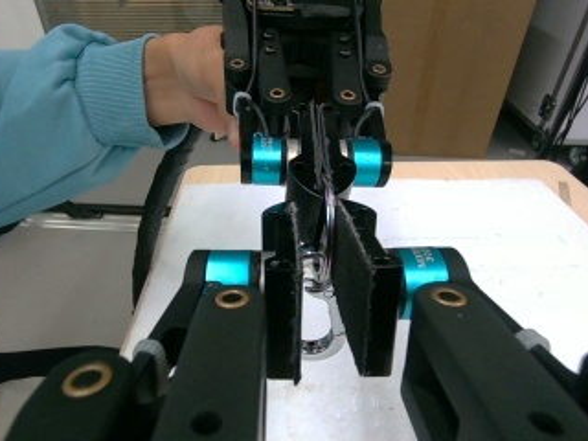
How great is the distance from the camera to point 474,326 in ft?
0.205

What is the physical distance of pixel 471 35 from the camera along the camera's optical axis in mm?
1821

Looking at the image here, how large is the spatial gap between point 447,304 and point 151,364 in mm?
50

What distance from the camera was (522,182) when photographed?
1.916 feet

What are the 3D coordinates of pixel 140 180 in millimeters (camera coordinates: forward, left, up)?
(1827, 717, 184)

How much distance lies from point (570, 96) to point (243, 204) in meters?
1.136

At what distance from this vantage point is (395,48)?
183.1 centimetres

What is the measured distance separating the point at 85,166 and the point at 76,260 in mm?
1334

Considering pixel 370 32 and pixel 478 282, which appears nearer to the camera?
pixel 370 32

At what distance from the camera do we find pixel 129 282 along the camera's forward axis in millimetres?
1362

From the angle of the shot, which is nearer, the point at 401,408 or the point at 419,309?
the point at 419,309

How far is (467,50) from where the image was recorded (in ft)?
6.085

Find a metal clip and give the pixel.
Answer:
(320,304)

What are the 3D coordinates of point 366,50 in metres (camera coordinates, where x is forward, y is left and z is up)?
(0.167, -0.030, 0.070)

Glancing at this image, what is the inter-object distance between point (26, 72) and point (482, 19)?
78.13 inches

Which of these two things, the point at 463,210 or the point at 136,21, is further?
the point at 136,21

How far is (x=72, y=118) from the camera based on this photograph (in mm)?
278

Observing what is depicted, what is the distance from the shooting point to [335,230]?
10.8 cm
